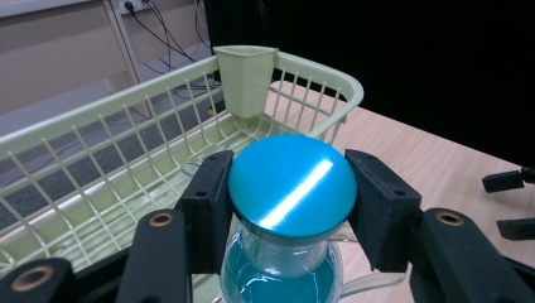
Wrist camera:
Width-wise, the round blue lid comes in at 4 cm.
The direct distance between the basket at (75, 213) and the round blue lid at (292, 181) works out to 36 cm.
The estimated depth of the round blue lid from the camera is 8 cm.
The z-distance from the camera to the basket is 33 cm.
